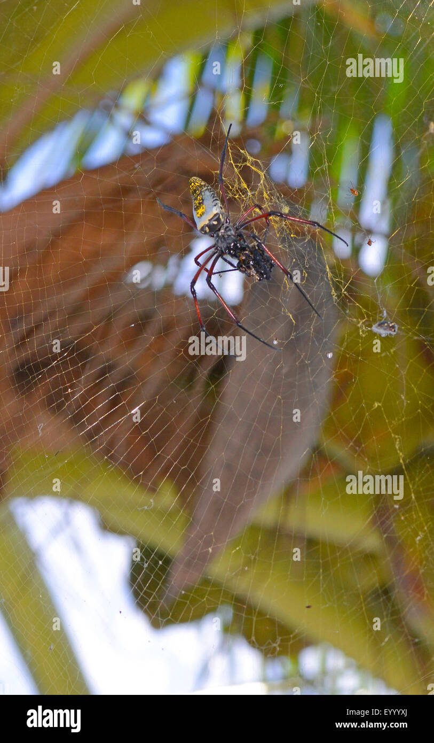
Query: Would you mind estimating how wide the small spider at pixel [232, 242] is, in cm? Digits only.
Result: 6.5
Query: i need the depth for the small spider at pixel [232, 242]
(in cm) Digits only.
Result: 20.2
